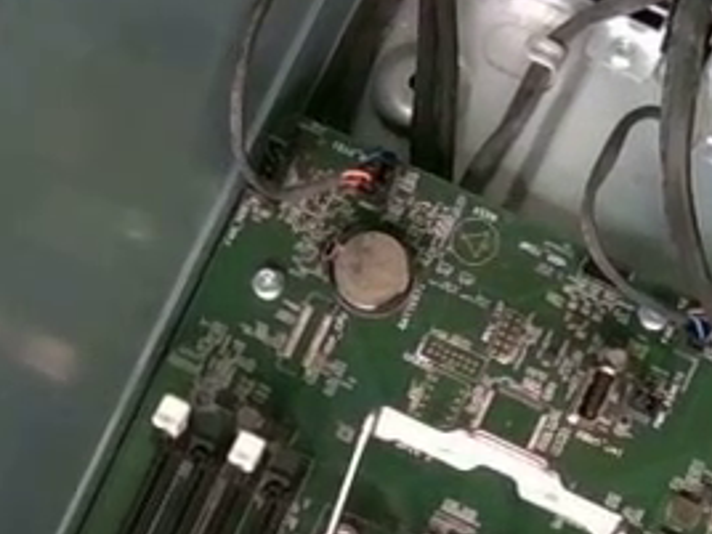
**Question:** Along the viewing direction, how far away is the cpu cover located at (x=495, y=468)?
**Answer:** 10.5 inches, roughly.

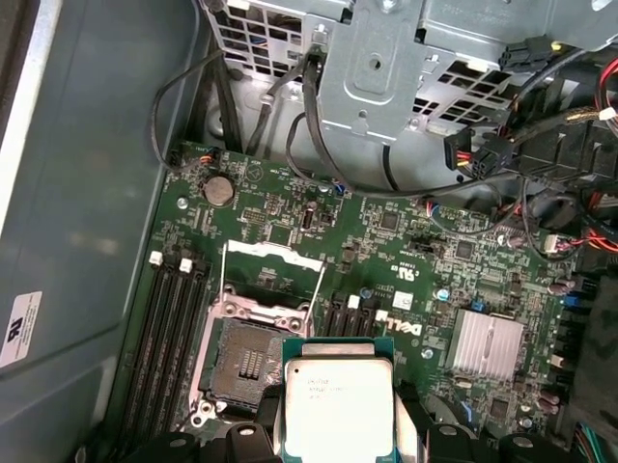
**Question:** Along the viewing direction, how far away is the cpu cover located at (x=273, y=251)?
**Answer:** 10.7 inches, roughly.

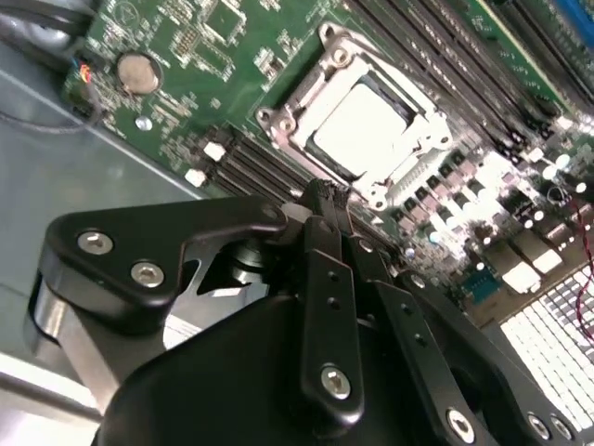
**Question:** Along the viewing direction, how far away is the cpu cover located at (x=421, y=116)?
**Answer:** 8.2 inches, roughly.

